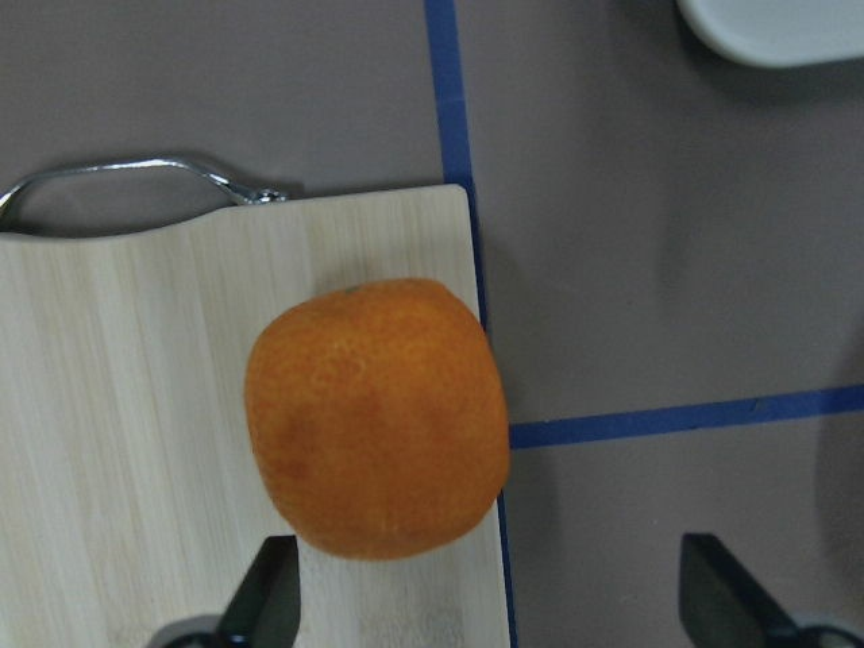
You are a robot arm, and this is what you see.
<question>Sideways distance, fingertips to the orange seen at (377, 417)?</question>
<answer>1.0 inches left.</answer>
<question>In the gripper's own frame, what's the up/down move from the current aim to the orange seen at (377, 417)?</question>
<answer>1.5 inches up.</answer>
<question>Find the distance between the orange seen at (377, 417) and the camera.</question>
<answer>5.8 inches.</answer>
